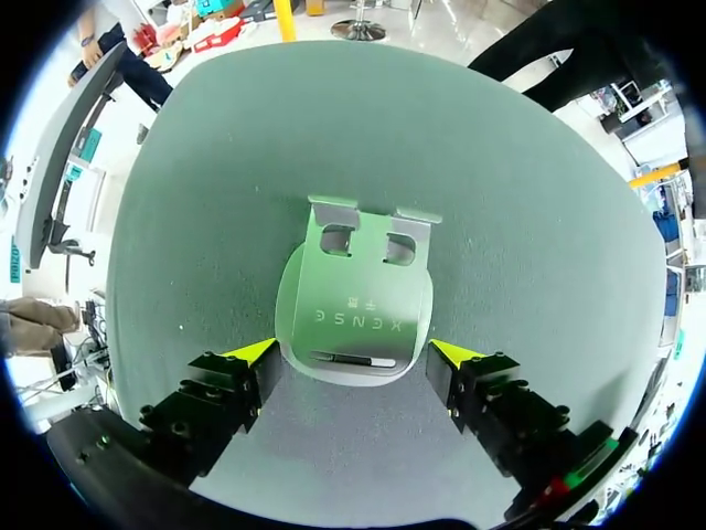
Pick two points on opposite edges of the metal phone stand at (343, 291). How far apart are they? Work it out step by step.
True span ≈ 8.4 cm
Edge pixels: (280, 281), (432, 307)
Apparent span = √((432 - 280)² + (307 - 281)²) = 154 px
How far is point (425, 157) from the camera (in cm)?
13.0
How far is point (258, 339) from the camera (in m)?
0.117
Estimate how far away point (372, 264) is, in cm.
10.6
